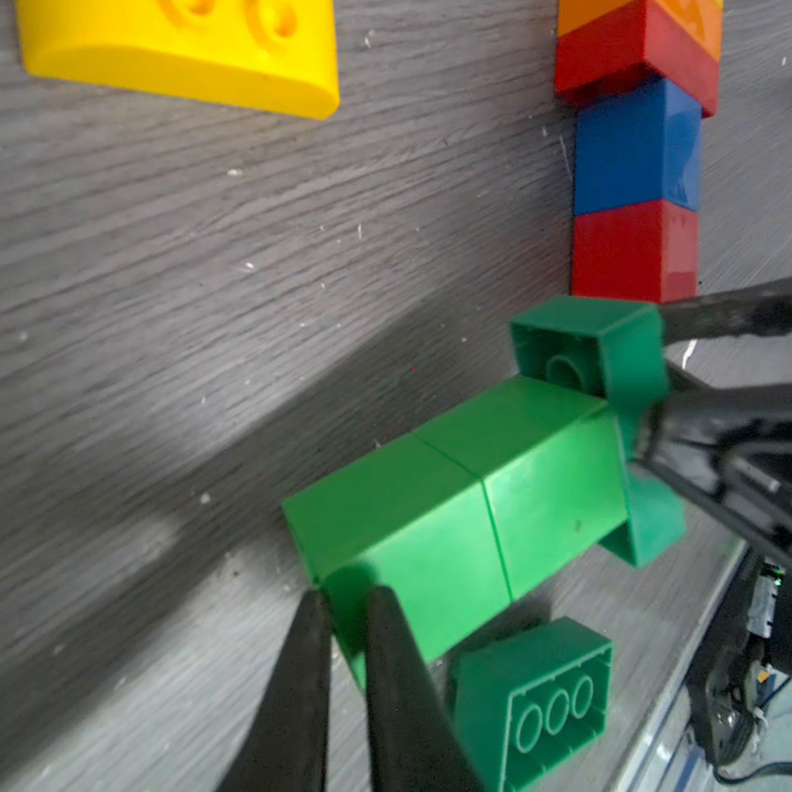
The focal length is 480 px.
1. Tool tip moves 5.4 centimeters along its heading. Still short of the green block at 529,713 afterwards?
no
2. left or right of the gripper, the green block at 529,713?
right
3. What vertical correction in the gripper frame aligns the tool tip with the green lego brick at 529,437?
2.5 centimeters up
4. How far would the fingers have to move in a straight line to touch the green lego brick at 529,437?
5.3 centimeters
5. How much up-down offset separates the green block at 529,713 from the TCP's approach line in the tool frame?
7.4 centimeters down
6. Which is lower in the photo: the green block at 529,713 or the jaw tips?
the green block at 529,713
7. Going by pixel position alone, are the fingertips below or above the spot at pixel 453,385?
below
